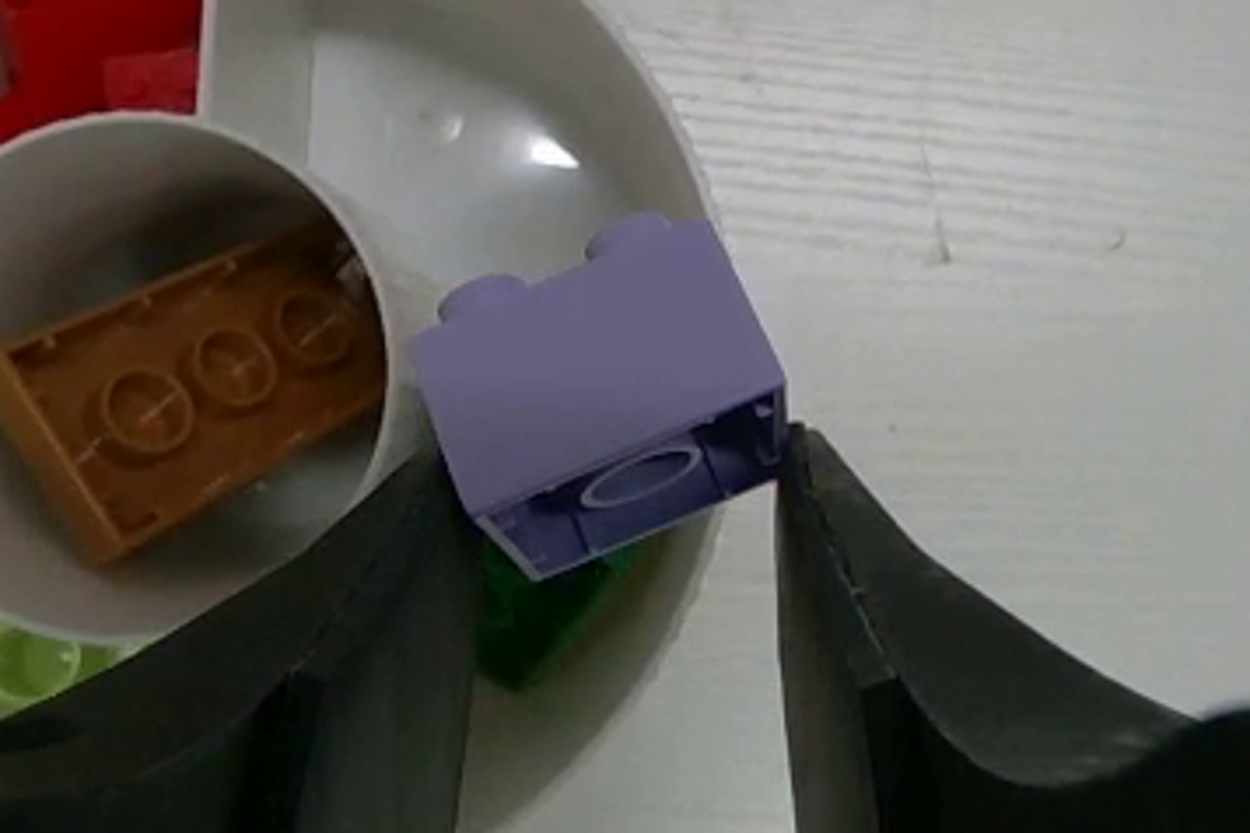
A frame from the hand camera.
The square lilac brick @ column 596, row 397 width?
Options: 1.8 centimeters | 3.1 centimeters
3.1 centimeters
